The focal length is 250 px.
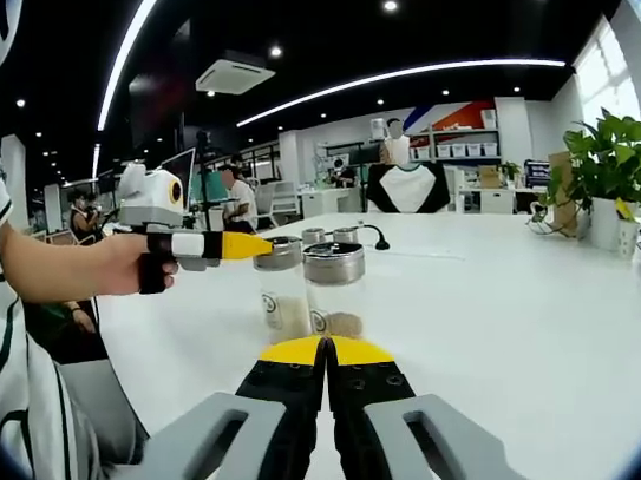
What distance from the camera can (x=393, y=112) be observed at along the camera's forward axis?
4706 millimetres

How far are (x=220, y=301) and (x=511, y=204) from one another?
2.861m

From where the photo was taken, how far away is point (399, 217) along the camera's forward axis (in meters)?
1.051

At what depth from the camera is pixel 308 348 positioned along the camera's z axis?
9.5 cm

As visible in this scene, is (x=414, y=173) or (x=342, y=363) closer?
(x=342, y=363)

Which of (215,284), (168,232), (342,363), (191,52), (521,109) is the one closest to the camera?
(342,363)

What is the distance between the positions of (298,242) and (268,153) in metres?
5.372

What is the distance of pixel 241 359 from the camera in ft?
0.811

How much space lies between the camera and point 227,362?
0.786ft

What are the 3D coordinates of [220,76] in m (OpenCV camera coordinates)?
(-1.324, -2.106, 2.530)

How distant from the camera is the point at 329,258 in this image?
7.78 inches

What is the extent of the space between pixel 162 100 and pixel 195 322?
0.841m

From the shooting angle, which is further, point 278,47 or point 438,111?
point 438,111

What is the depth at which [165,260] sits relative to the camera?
0.226 meters

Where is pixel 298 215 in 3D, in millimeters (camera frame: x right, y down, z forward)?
(-346, -381, 3822)

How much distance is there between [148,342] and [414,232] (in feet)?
2.425

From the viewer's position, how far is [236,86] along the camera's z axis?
2977 mm

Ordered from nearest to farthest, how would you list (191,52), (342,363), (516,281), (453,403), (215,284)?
(342,363) < (453,403) < (516,281) < (215,284) < (191,52)

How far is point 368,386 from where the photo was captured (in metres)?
0.067

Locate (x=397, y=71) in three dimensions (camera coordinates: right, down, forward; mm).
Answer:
(1124, -2464, 2918)

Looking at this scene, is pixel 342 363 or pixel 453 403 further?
pixel 453 403

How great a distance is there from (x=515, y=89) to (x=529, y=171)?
2555mm

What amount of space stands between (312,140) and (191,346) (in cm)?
548.3
